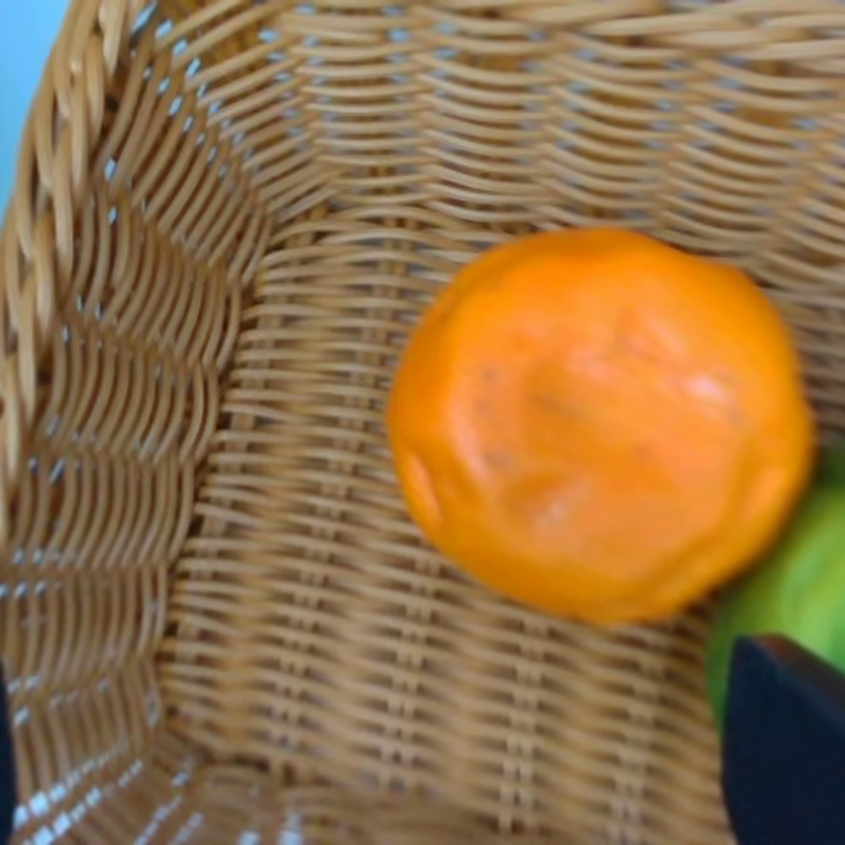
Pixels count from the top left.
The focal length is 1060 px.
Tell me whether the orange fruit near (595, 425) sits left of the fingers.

Nope

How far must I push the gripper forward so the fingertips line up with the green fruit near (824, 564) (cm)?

Approx. 5.7 cm

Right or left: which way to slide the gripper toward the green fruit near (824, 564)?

Right

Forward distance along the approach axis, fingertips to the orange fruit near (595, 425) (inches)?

Approx. 2.5 in

